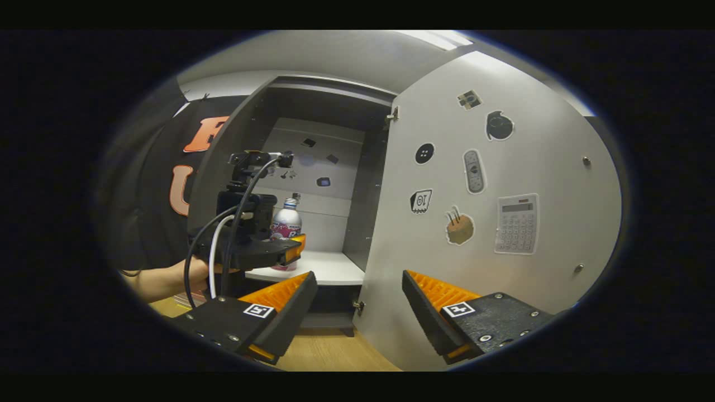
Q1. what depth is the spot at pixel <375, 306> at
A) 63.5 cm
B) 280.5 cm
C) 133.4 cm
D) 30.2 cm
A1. D) 30.2 cm

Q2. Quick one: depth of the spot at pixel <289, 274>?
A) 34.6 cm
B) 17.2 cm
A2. A) 34.6 cm

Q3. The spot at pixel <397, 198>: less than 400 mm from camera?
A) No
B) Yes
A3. B) Yes

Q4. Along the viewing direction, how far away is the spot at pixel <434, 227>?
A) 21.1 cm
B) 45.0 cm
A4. A) 21.1 cm

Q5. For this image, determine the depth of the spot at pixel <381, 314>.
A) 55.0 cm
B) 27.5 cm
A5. B) 27.5 cm

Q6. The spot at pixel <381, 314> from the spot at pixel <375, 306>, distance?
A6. 2.9 cm

